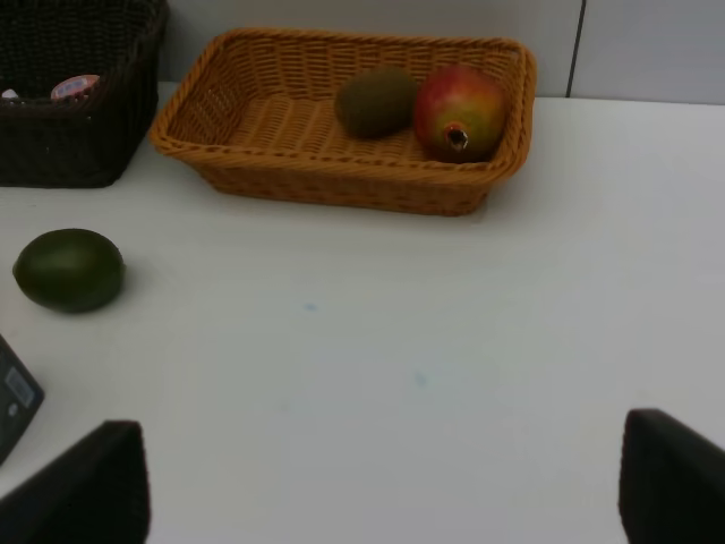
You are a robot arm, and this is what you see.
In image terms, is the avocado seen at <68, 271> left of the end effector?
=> yes
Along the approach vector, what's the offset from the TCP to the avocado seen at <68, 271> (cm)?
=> 35.0 cm
